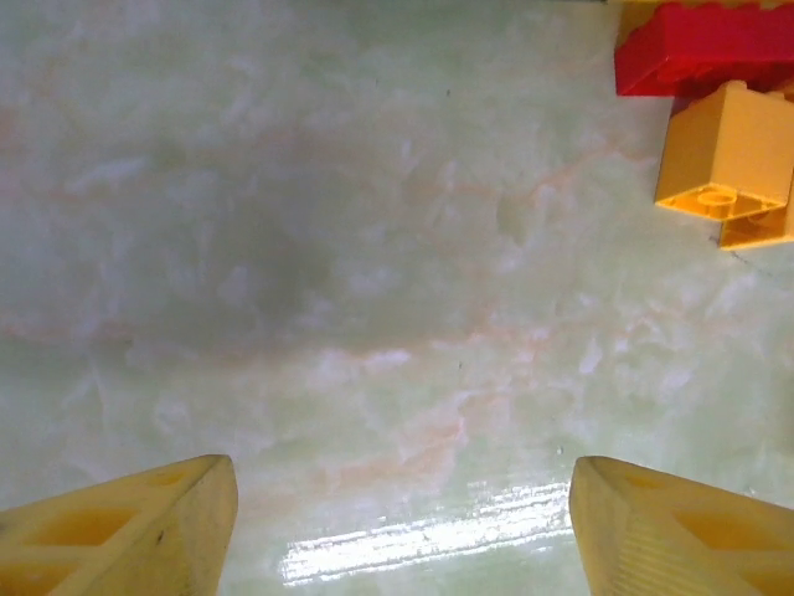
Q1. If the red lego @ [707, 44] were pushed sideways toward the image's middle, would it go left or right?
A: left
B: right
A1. A

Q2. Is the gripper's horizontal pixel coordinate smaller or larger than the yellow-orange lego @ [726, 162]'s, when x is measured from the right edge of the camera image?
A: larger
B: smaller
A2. A

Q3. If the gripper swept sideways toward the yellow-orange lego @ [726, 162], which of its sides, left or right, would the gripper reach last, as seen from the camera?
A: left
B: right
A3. B

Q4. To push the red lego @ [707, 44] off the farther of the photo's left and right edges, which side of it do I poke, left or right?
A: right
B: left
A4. A

